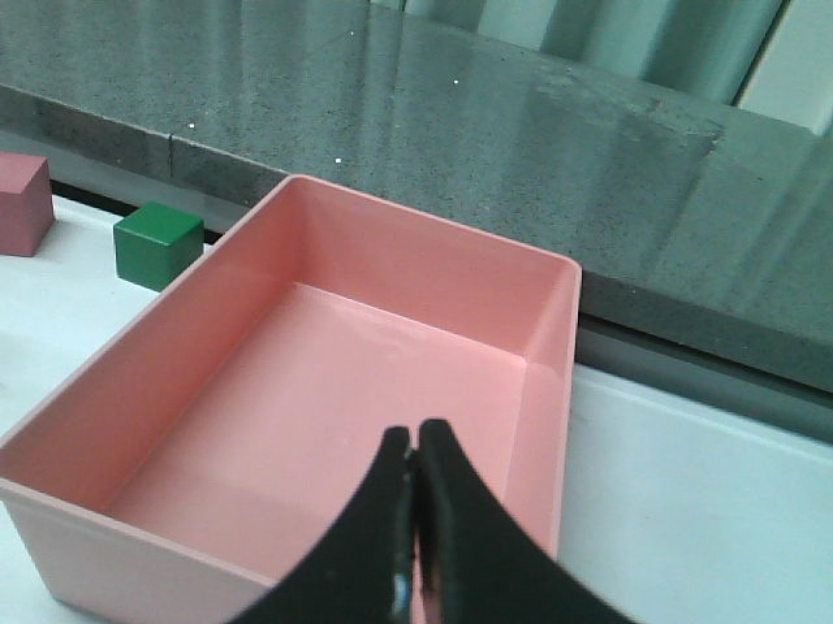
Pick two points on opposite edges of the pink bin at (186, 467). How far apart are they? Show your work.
True size ≈ 25.3 cm
Edges: (63, 386), (565, 429)
Size in the image = √((565 − 63)² + (429 − 386)²) = 504 px
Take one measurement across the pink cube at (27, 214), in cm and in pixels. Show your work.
True size ≈ 8.1 cm
Edges: (27, 155), (27, 255)
Size in the image = 255 − 155 = 100 px
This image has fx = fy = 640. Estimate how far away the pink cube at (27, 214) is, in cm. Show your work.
Depth = focal length × true size / size in the image = 640 × 8.1 / 100 = 51.8 cm
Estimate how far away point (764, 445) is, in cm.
52.4
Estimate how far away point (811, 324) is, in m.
0.507
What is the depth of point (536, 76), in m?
0.914
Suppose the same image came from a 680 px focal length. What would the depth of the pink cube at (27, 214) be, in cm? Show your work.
Depth = focal length × true size / size in the image = 680 × 8.1 / 100 = 55.1 cm
